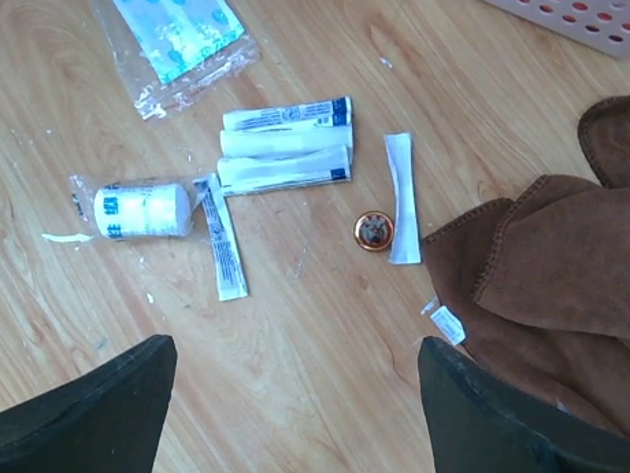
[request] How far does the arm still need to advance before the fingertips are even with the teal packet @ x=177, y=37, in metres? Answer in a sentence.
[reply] The approach depth from the fingertips to the teal packet @ x=177, y=37 is about 0.270 metres.
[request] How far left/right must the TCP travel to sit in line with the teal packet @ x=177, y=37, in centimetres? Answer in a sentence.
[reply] The TCP must translate sideways to align with the teal packet @ x=177, y=37, by 8.8 centimetres to the left.
